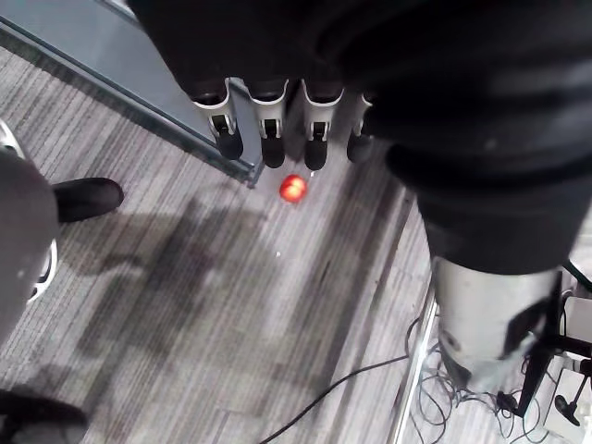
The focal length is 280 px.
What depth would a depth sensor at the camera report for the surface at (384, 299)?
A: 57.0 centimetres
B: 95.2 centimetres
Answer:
A
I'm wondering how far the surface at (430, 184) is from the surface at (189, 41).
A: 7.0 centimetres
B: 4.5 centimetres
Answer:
A
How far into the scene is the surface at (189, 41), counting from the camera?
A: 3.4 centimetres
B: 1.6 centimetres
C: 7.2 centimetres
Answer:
C
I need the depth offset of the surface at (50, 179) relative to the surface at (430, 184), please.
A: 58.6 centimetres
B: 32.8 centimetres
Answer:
B
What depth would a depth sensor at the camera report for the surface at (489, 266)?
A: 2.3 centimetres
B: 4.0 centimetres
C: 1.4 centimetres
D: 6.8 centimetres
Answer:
D
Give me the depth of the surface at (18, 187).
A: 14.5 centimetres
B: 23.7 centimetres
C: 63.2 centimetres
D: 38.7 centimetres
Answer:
A
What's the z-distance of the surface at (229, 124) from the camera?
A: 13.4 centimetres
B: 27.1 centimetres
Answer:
A
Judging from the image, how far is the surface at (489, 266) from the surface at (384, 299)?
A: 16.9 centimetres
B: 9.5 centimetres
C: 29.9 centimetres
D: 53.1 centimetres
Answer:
D
